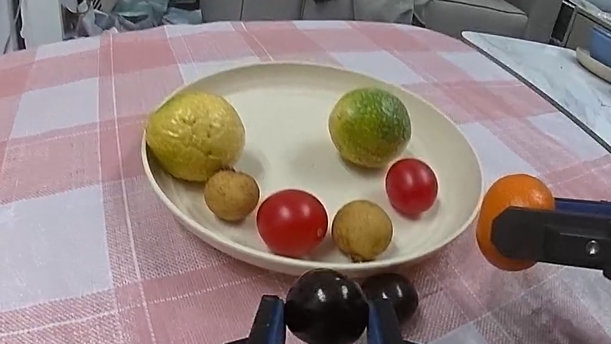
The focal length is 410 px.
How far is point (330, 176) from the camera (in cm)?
24.3
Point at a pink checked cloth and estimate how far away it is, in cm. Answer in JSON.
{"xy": [6, 273], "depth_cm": 15.5}
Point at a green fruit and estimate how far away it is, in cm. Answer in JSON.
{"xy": [368, 121], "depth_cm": 22.1}
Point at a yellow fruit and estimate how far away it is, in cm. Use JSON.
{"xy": [196, 133], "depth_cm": 19.1}
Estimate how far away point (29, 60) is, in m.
0.32
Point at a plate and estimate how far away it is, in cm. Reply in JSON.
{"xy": [282, 103], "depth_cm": 29.1}
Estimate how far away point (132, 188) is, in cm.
21.5
